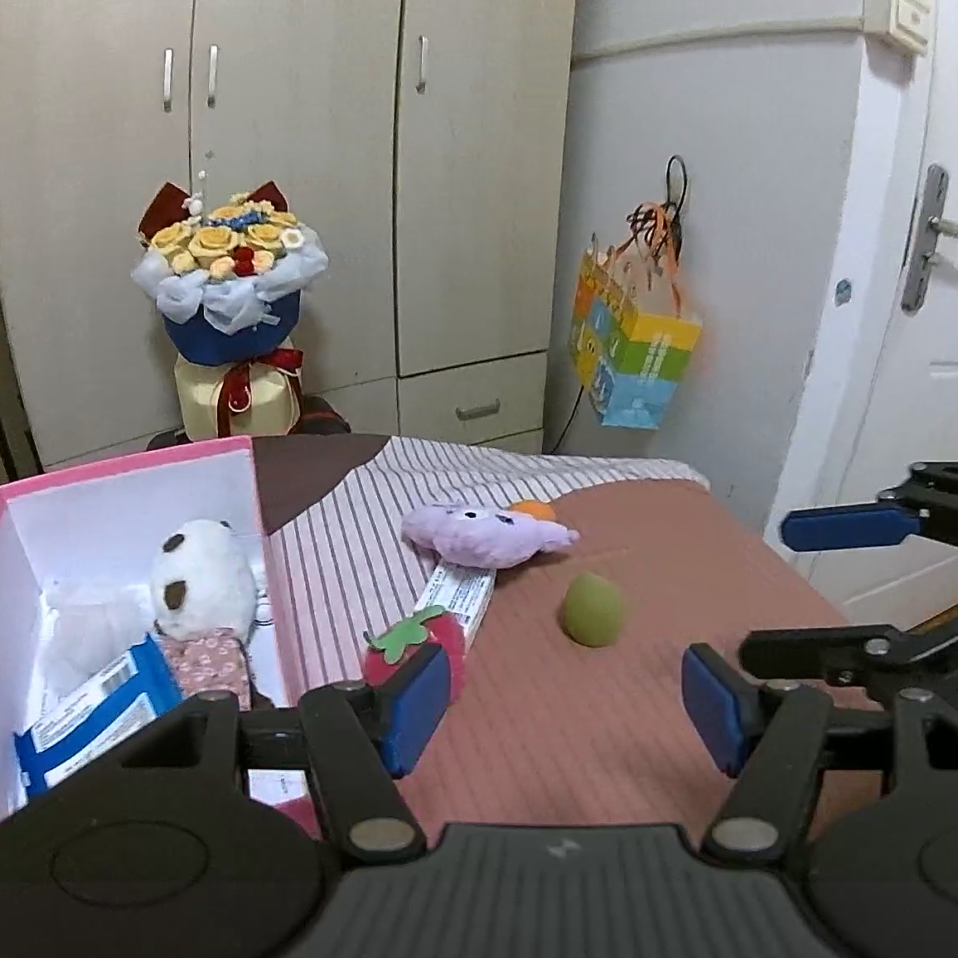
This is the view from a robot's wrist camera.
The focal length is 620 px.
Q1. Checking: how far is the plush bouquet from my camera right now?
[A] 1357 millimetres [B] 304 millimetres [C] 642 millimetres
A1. C

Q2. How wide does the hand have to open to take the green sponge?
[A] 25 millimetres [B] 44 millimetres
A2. B

